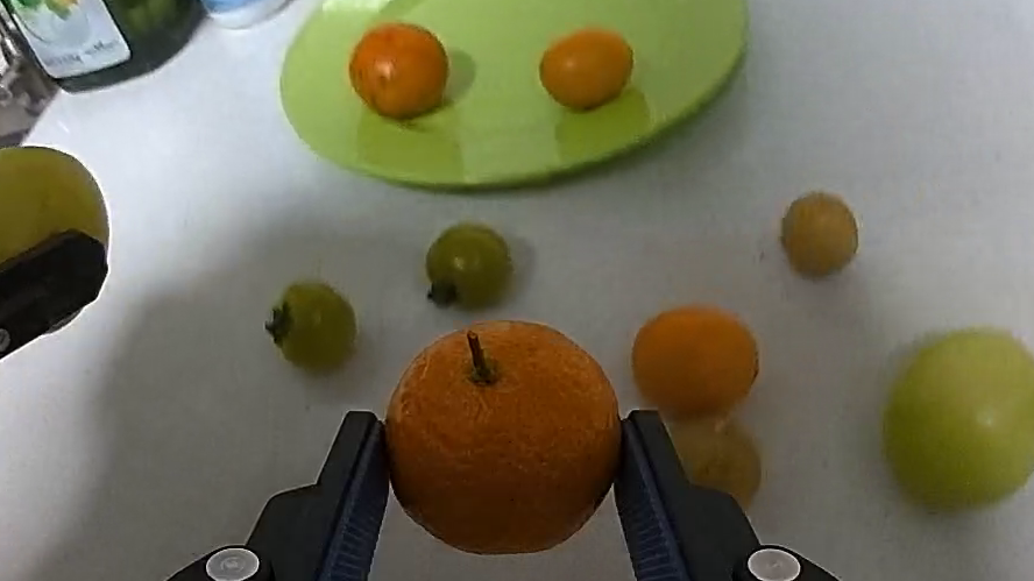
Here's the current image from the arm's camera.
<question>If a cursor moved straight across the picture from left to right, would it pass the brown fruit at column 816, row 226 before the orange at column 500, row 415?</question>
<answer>no</answer>
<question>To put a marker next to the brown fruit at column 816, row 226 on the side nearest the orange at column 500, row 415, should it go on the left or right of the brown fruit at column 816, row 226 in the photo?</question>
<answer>left</answer>
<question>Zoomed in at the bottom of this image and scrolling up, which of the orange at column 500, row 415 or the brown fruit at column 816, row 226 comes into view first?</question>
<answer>the orange</answer>
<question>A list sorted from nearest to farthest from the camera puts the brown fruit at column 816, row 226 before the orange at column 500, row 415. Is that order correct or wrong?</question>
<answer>wrong</answer>
